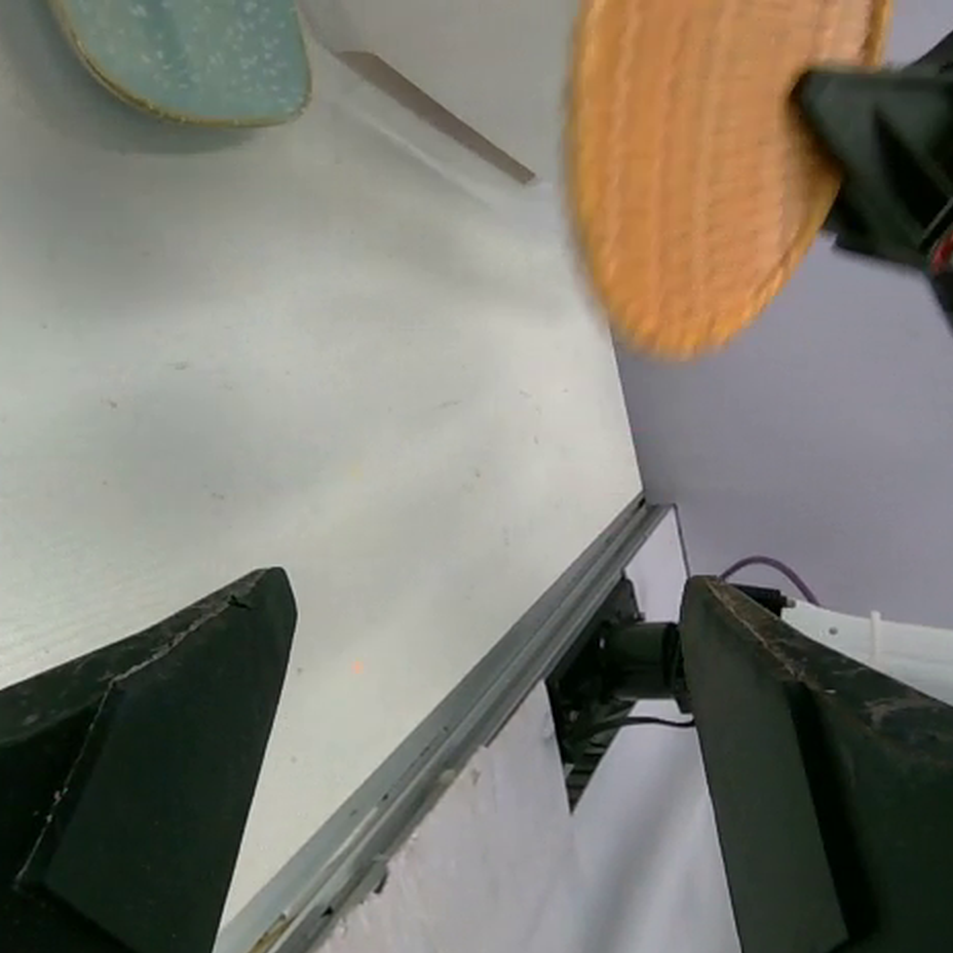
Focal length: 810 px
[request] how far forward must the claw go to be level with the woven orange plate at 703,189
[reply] The woven orange plate at 703,189 is 5.6 inches ahead.
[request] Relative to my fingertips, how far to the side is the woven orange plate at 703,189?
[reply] Looks like 2.4 inches to the right.
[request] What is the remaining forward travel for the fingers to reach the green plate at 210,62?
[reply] Estimated 10.9 inches.
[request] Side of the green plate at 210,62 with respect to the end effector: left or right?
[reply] Left, as far as I can tell.
